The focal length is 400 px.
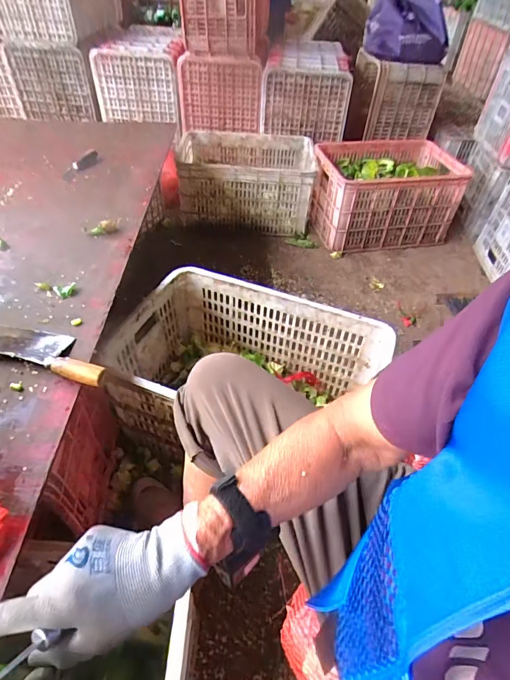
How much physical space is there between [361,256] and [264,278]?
382mm

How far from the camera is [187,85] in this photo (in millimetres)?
1569

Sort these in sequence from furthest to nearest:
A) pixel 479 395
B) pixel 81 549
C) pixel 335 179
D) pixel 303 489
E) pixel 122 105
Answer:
pixel 122 105 → pixel 335 179 → pixel 303 489 → pixel 81 549 → pixel 479 395

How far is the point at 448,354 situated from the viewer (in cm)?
28.5

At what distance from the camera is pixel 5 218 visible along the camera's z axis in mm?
941

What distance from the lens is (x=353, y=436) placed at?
37.7 cm

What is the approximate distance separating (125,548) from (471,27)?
2843mm

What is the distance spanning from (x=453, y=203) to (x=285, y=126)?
0.688 meters

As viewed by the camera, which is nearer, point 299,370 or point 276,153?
point 299,370

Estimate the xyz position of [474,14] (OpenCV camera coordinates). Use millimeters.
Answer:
(1150, -1704, 2099)

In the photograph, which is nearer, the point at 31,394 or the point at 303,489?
the point at 303,489

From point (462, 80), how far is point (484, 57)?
0.123m

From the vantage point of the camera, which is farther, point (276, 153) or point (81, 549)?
point (276, 153)

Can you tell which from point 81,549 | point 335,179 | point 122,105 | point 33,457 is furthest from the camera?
point 122,105

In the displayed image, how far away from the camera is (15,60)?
1.641 meters

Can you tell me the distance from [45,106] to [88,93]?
0.209m

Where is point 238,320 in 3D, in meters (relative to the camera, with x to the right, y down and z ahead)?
(-0.041, -0.049, 1.005)

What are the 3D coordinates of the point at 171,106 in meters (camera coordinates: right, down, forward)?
(-0.341, -0.947, 1.631)

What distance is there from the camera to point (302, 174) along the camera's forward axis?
138.6 centimetres

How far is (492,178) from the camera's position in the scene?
150.1 centimetres

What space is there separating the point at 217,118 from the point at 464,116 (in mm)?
1126

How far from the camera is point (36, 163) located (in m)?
1.095

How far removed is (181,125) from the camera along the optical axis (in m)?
1.670
